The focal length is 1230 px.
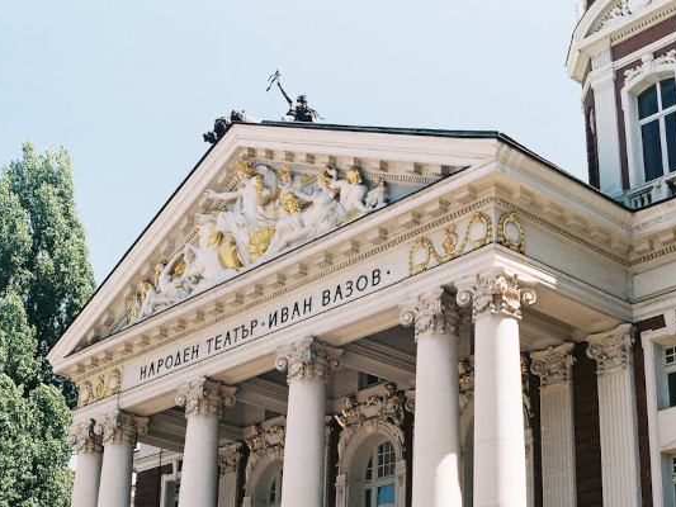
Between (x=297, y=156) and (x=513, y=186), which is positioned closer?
(x=513, y=186)

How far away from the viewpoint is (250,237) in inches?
1229

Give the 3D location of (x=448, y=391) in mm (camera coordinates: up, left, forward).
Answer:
(-2786, -2234, 24975)

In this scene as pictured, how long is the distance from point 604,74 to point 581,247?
28.4 ft

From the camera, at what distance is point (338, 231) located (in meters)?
27.7

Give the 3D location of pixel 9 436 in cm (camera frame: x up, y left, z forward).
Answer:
(-676, 1212, 4571)

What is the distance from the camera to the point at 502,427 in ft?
77.1

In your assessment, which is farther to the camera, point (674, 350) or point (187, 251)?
point (187, 251)

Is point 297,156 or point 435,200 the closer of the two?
point 435,200

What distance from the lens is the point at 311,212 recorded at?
97.0 ft

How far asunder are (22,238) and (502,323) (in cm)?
2979

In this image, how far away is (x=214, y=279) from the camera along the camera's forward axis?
31.9 m

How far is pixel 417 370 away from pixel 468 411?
539cm

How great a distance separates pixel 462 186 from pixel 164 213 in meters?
11.6

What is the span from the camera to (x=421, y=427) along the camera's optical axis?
24701 mm

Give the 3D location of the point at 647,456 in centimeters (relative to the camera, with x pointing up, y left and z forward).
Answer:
(-431, -655, 2607)

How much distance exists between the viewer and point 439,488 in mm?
23916

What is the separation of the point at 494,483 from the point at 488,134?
7.00 metres

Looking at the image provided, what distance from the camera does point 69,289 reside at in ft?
165

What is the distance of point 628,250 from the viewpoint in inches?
1083

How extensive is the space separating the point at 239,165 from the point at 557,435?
11.0 meters
